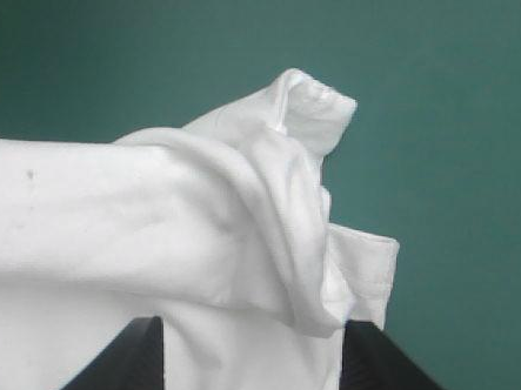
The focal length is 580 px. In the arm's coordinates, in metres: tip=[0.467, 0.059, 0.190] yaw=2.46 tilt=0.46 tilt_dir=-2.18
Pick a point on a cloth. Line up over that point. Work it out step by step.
Cloth: at (13, 247)
Going straight down, the gripper lands at: (256, 316)
Error right in the picture: about -0.095 m
Error up in the picture: about 0.025 m
Picture right, in the arm's axes = (cos(yaw), sin(yaw)) = (cos(2.46), sin(2.46)) = (-0.777, 0.630)
Picture up, in the arm's axes = (-sin(yaw), cos(yaw)) = (-0.630, -0.777)
Move = error right * picture right + error up * picture up = -0.095 * (-0.777, 0.630) + 0.025 * (-0.630, -0.777) = (0.058, -0.079) m
New position = tip + move = (0.467, 0.059) + (0.058, -0.079) = (0.525, -0.020) m
Length of the move = sqrt(0.058^2 + (-0.079)^2) = 0.098 m
Lined up before moving (within 0.02 m)? 0.098 >= 0.02, so no
